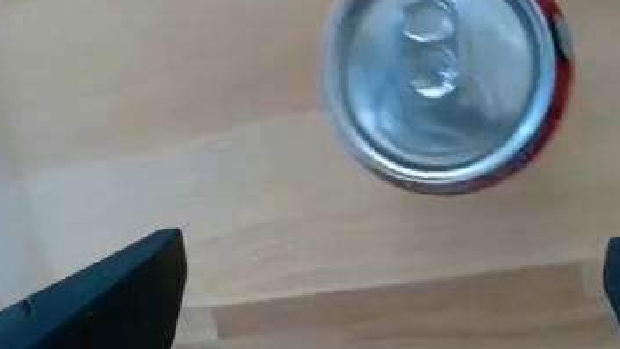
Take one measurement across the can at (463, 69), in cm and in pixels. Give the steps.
Actual size ≈ 6.0 cm
Endpoints: (322, 69), (571, 69)
Apparent size = 571 − 322 = 249 px
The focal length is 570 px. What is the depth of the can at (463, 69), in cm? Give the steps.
Distance = focal length × actual size ÷ apparent size = 570 × 6.0 ÷ 249 = 13.7 cm
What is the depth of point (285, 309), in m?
0.45
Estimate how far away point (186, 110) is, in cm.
28.7
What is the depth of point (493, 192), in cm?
24.9
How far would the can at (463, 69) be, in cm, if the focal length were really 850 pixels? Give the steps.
Distance = focal length × actual size ÷ apparent size = 850 × 6.0 ÷ 249 = 20.5 cm
